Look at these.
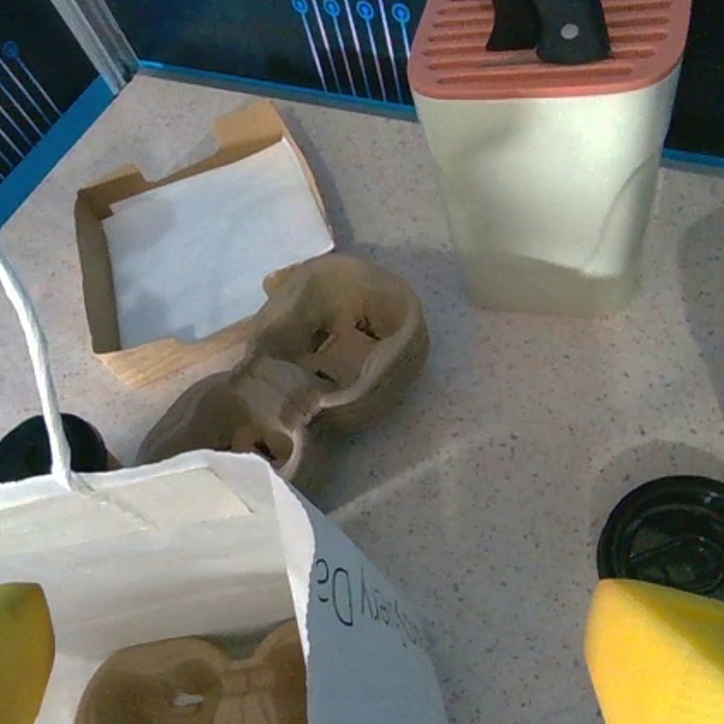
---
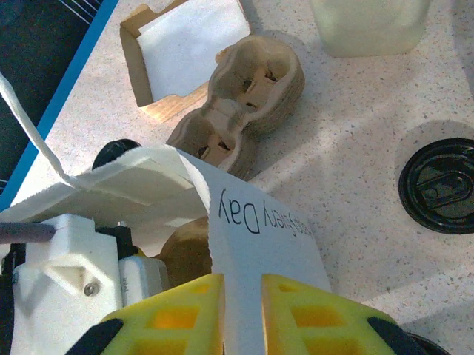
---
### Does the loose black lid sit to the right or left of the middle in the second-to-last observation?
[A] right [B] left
A

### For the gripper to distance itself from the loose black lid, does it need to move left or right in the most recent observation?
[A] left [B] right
A

